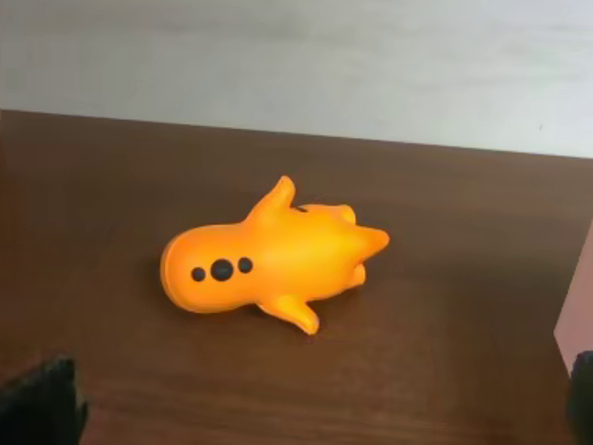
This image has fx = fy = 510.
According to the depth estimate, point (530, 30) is 512 millimetres from the camera.
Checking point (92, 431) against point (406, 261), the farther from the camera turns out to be point (406, 261).
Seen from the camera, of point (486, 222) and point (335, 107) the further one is point (335, 107).
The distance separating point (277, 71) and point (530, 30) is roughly 282 millimetres.
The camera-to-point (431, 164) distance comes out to 560 millimetres.
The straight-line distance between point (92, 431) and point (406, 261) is 245 millimetres.
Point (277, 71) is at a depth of 594 millimetres.
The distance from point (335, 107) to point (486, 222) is 237 millimetres.
